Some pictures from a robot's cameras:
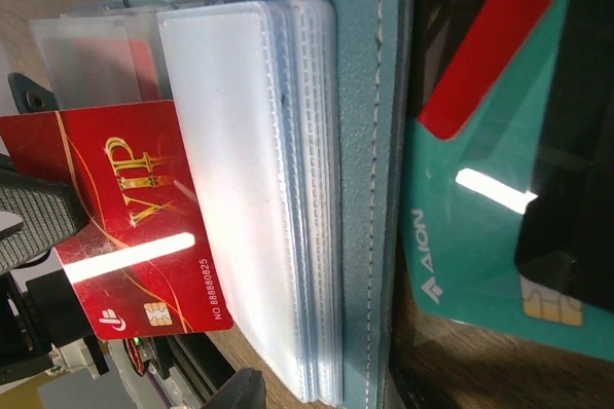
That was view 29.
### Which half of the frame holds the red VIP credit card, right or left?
left

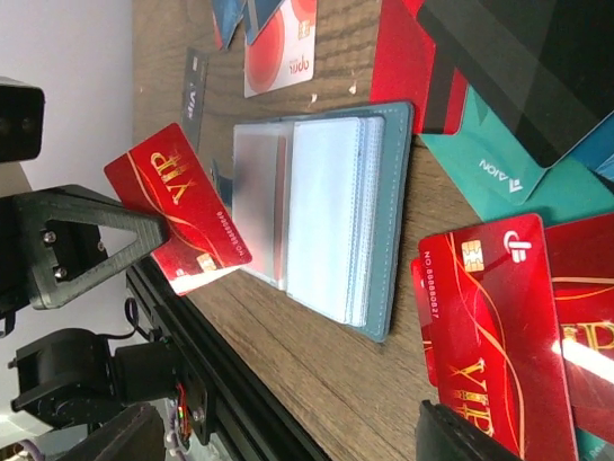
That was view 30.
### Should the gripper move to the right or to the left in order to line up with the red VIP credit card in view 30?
right

